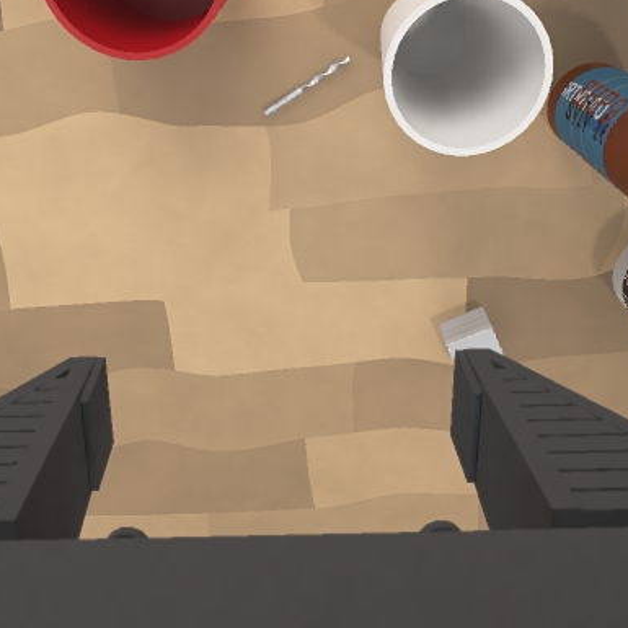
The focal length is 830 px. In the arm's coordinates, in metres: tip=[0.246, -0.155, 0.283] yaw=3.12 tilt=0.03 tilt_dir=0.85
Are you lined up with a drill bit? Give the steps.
Drill bit: at (302, 88)
Going straight down, the gripper lands at: (288, 70)
Offset right in the image ≈ 0.008 m
Offset up in the image ≈ -0.009 m
Image right, in the arm's axes = (cos(yaw), sin(yaw)) = (cos(3.12), sin(3.12)) = (-1.000, 0.022)
Image up, in the arm's axes = (-sin(yaw), cos(yaw)) = (-0.022, -1.000)
Move = offset right × image right + offset up × image up = 0.008 × (-1.000, 0.022) + (-0.009) × (-0.022, -1.000) = (-0.008, 0.009) m
Target = tip + move = (0.246, -0.155) + (-0.008, 0.009) = (0.238, -0.146) m
Distance to move = √((-0.008)² + 0.009²) = 0.012 m
Lined up (within 0.02 m)? 0.012 < 0.02, so yes
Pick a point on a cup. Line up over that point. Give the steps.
Cup: at (464, 67)
Going straight down, the gripper lands at: (288, 70)
Offset right in the image ≈ 0.087 m
Offset up in the image ≈ 0.005 m
Image right, in the arm's axes = (cos(yaw), sin(yaw)) = (cos(3.12), sin(3.12)) = (-1.000, 0.022)
Image up, in the arm's axes = (-sin(yaw), cos(yaw)) = (-0.022, -1.000)
Move = offset right × image right + offset up × image up = 0.087 × (-1.000, 0.022) + 0.005 × (-0.022, -1.000) = (-0.087, -0.003) m
Target = tip + move = (0.246, -0.155) + (-0.087, -0.003) = (0.159, -0.158) m
Distance to move = √((-0.087)² + (-0.003)²) = 0.087 m
Lined up already (within 0.02 m)? 0.087 ≥ 0.02, so no
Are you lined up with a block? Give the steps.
Block: at (470, 333)
Going straight down, the gripper lands at: (288, 70)
Offset right in the image ≈ 0.100 m
Offset up in the image ≈ -0.142 m
Image right, in the arm's axes = (cos(yaw), sin(yaw)) = (cos(3.12), sin(3.12)) = (-1.000, 0.022)
Image up, in the arm's axes = (-sin(yaw), cos(yaw)) = (-0.022, -1.000)
Move = offset right × image right + offset up × image up = 0.100 × (-1.000, 0.022) + (-0.142) × (-0.022, -1.000) = (-0.097, 0.144) m
Target = tip + move = (0.246, -0.155) + (-0.097, 0.144) = (0.149, -0.011) m
Distance to move = √((-0.097)² + 0.144²) = 0.174 m
Lined up (within 0.02 m)? 0.174 ≥ 0.02, so no
